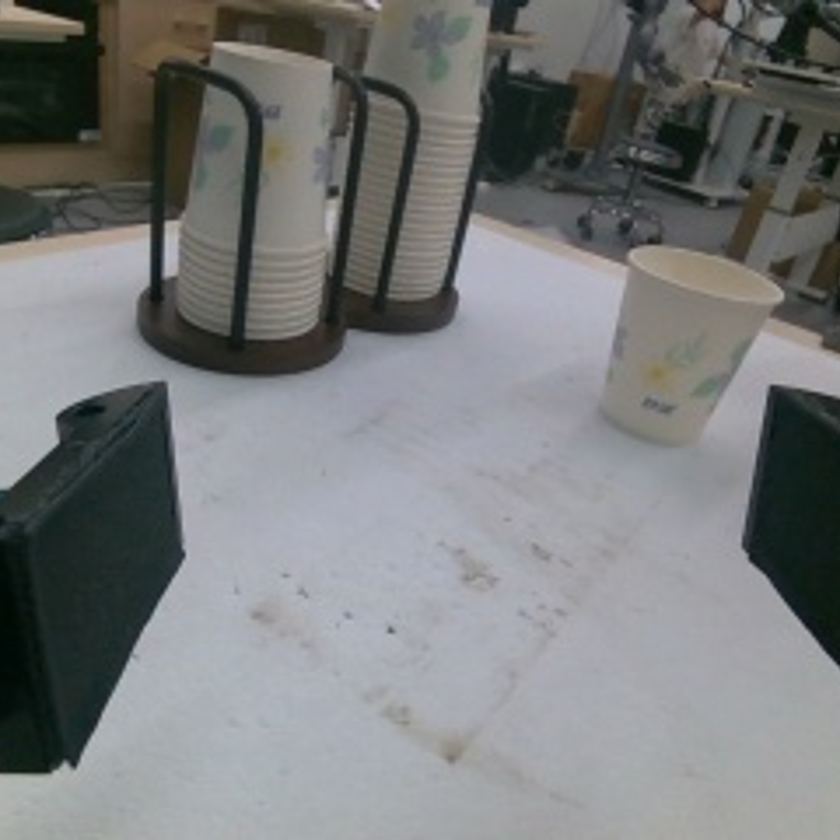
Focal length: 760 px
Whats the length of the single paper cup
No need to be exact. Approximately 0.10 meters
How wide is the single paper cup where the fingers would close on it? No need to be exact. Approximately 0.06 meters
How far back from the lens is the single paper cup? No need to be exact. Approximately 0.35 meters
